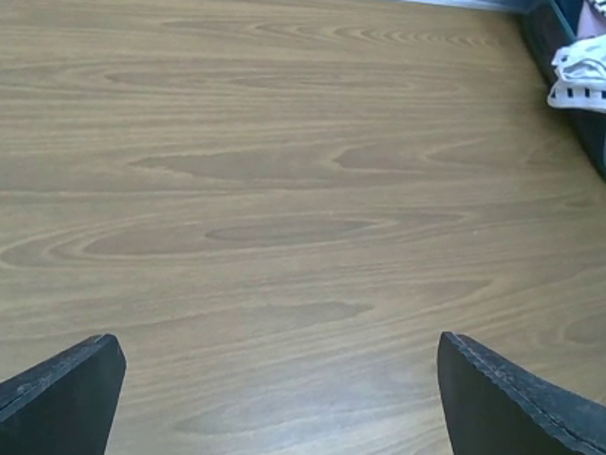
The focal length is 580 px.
Question: Which is closest to the camera between pixel column 207, row 34 and pixel column 283, row 424?
Answer: Pixel column 283, row 424 sits closer.

Question: What's the depth to pixel column 294, row 159? A rough figure will do.
Answer: I'd estimate 55 centimeters.

Question: Pixel column 195, row 33 is how far from the camera? A rough figure will do.
Answer: The camera is 59 centimeters from pixel column 195, row 33.

Question: Pixel column 88, row 379 and pixel column 26, row 241: which is further from the camera?
Answer: My answer is pixel column 26, row 241.

Question: Checking: how far is pixel column 179, row 399 from my camera right now? A rough figure will do.
Answer: Maybe 40 centimeters.

Question: Distance between pixel column 207, row 34 and pixel column 179, row 399 please
A rough figure will do.
Answer: About 37 centimeters, straight-line.

